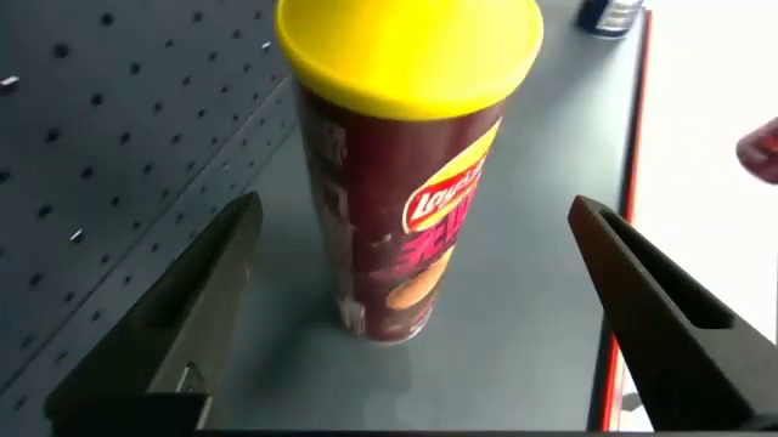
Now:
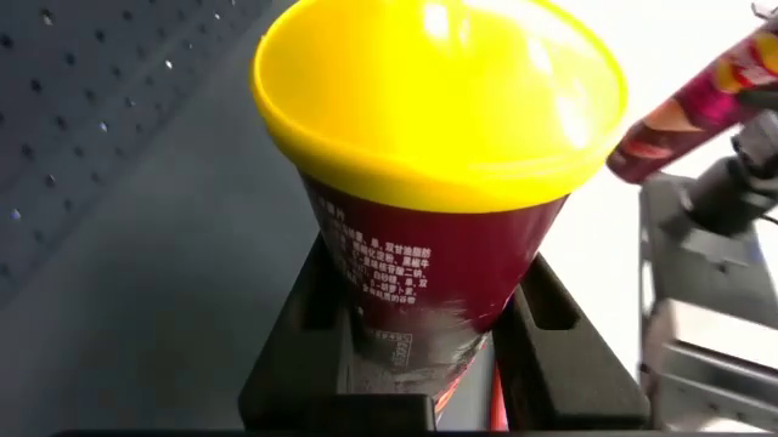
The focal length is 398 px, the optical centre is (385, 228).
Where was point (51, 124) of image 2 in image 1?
[231, 120]
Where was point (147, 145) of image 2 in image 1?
[291, 139]
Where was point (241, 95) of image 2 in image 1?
hidden
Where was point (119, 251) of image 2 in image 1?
[272, 226]
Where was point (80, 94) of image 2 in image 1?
[251, 95]
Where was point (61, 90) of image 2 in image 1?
[240, 93]
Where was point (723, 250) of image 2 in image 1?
out of view
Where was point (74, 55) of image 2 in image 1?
[250, 64]
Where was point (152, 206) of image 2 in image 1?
[296, 191]
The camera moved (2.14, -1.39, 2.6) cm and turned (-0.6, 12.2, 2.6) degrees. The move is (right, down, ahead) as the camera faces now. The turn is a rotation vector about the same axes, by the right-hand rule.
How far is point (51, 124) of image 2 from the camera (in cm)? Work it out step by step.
In image 1: (231, 120)
Lens distortion: small
Without the rotation = (231, 120) rotated by (0.6, -12.2, -2.6) degrees = (117, 112)
Disparity in x = 117 - 51 = 66 px
Pixels from centre = 117 - 385 = -268 px
Depth = (focal length * move right - pixels from centre * move ahead) / disparity = (398 * 2.14 - (-268) * 2.6) / 66 = (851.72 - (-696.8)) / 66 = 1548.52 / 66 = 23.5 cm
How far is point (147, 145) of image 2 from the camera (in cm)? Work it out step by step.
In image 1: (291, 139)
Lens distortion: small
Without the rotation = (291, 139) rotated by (0.6, -12.2, -2.6) degrees = (190, 134)
Disparity in x = 190 - 147 = 43 px
Pixels from centre = 190 - 385 = -195 px
Depth = (focal length * move right - pixels from centre * move ahead) / disparity = (398 * 2.14 - (-195) * 2.6) / 43 = (851.72 - (-507)) / 43 = 1358.72 / 43 = 31.6 cm
